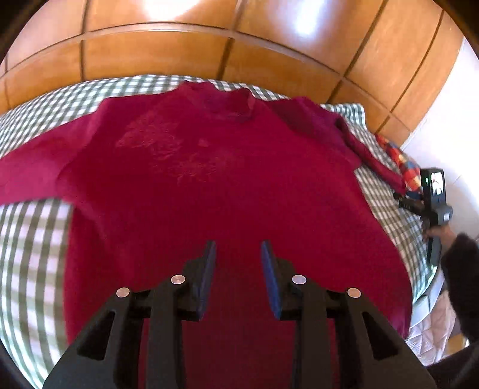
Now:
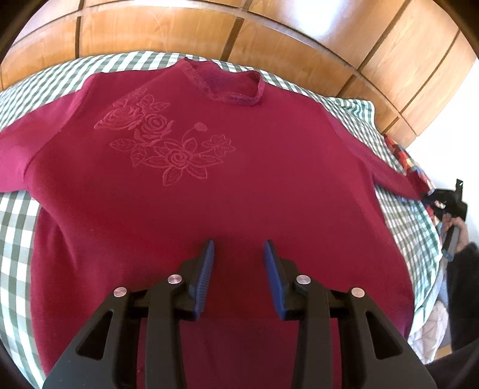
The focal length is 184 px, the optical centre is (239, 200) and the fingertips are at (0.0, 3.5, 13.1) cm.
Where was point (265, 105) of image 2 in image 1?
[257, 119]
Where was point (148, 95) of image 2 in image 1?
[157, 117]
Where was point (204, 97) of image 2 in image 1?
[205, 116]
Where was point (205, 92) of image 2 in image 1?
[205, 112]
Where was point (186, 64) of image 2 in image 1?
[186, 88]
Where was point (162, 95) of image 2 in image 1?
[168, 116]
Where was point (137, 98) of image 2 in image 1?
[148, 120]
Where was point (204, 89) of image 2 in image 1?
[204, 109]
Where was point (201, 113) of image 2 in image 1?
[203, 130]
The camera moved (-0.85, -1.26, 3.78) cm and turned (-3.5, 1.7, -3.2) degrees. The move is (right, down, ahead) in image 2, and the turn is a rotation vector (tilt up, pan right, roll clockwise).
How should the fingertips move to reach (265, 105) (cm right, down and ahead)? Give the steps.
In image 1: (257, 119)
Lens distortion: too large to triangulate
Depth: about 21.0 cm
Right of the camera: about 3.3 cm
Down from the camera: about -12.1 cm
From the fingertips = (right, down, depth) - fingertips = (3.3, -12.1, 21.0) - (0.0, 3.5, 13.1) = (3.3, -15.6, 7.9) cm
Between the fingers? no
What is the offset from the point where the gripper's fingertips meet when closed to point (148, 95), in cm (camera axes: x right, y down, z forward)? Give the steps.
In image 1: (157, 117)
Lens distortion: too large to triangulate
Depth: about 15.0 cm
Right of the camera: about -9.4 cm
Down from the camera: about -10.9 cm
From the fingertips = (right, down, depth) - fingertips = (-9.4, -10.9, 15.0) - (0.0, 3.5, 13.1) = (-9.4, -14.4, 1.9) cm
Between the fingers? no
